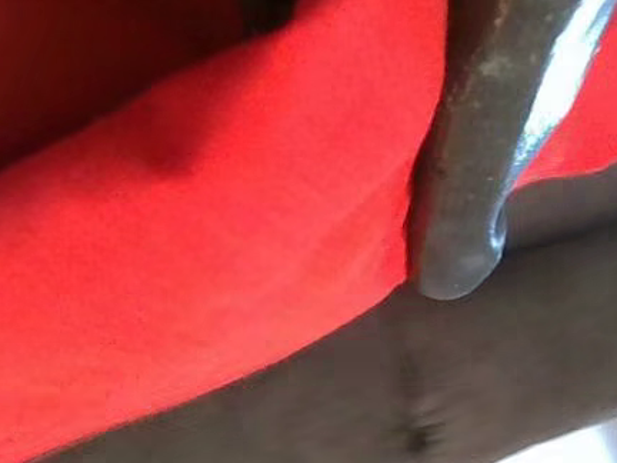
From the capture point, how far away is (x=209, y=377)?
78 mm

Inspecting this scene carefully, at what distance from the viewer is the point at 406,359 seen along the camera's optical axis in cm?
54.7

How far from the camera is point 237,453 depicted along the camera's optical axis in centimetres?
49.6

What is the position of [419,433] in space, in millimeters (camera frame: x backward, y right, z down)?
(-532, 108, 198)

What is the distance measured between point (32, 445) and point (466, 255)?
0.220 feet

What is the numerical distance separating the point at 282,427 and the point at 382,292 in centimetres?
45.3

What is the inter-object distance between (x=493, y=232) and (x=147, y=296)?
4.4cm

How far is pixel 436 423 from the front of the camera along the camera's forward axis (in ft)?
1.743

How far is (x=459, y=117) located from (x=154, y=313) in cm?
3.8

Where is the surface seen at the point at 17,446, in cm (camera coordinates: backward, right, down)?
(-7.9, -4.1, 3.1)

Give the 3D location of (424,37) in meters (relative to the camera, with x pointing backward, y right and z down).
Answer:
(-0.056, 0.012, -0.019)

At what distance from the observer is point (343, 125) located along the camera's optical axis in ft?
0.185

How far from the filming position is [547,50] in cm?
5.3

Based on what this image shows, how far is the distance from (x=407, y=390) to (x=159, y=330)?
1.677 feet

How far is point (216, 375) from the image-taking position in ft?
0.258

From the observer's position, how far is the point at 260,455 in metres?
0.499

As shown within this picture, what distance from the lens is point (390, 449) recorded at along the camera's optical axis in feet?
1.728
